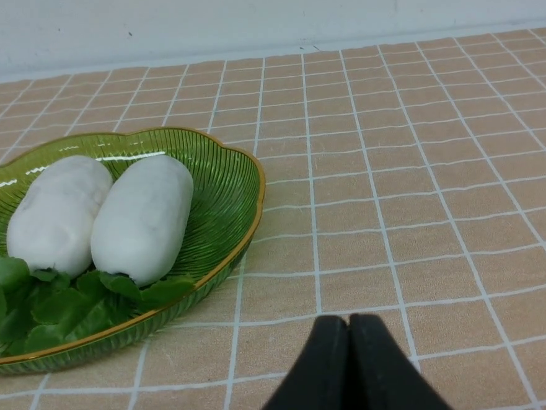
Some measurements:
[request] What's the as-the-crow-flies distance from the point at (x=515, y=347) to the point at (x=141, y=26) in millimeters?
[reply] 632
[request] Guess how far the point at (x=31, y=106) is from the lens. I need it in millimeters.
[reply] 680
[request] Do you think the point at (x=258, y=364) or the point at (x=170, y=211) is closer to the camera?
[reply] point at (x=258, y=364)
